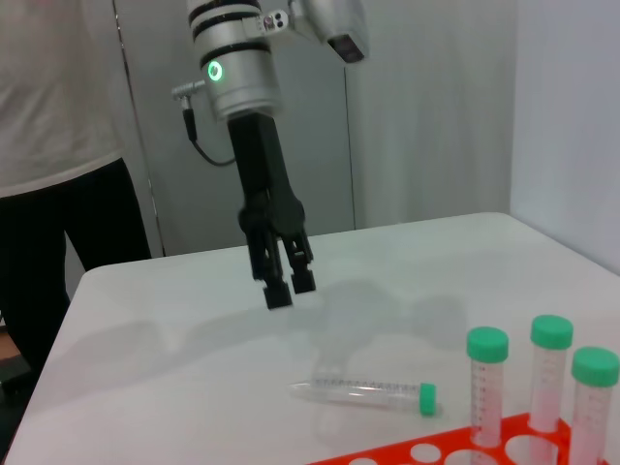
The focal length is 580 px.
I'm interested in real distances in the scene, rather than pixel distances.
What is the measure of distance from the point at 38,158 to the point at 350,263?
0.620 m

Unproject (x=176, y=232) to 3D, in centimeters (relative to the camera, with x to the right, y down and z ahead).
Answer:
(-49.5, -0.3, 208.0)

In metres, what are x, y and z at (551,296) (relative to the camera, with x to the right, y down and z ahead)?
(0.251, 0.068, 0.633)

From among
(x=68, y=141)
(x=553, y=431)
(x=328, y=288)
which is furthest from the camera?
(x=68, y=141)

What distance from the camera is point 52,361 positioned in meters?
0.578

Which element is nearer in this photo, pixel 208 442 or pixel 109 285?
pixel 208 442

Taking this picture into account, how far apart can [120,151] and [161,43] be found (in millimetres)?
787

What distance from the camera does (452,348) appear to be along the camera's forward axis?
551 millimetres

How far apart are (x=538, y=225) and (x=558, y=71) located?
0.696 ft

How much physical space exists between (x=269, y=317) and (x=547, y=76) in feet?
1.529

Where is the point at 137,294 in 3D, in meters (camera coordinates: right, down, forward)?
(-0.215, 0.072, 0.707)

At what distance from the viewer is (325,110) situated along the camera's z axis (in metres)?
1.954

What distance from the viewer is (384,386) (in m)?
0.502

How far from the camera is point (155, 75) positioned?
6.069 feet

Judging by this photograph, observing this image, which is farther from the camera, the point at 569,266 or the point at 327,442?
the point at 569,266

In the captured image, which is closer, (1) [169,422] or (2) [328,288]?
(1) [169,422]

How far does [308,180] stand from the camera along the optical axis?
2.054 metres

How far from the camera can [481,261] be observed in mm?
734

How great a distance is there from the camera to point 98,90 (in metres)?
1.089

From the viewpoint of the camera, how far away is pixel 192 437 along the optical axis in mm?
459

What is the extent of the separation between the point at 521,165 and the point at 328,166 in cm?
122.2

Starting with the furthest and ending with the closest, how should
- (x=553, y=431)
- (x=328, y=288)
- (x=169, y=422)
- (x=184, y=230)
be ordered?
(x=184, y=230)
(x=328, y=288)
(x=169, y=422)
(x=553, y=431)

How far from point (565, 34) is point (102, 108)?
0.803 m
